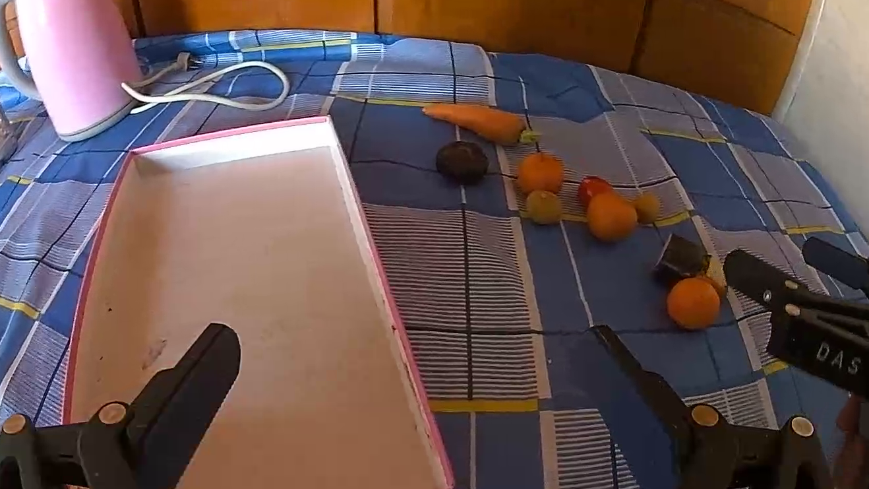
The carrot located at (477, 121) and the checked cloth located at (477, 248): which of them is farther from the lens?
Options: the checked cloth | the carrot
the carrot
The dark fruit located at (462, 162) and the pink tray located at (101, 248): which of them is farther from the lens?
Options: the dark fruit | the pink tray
the dark fruit
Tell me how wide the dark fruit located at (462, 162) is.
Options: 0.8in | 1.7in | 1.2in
1.7in
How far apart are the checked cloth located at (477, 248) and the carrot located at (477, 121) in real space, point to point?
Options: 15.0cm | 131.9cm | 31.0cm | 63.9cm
15.0cm
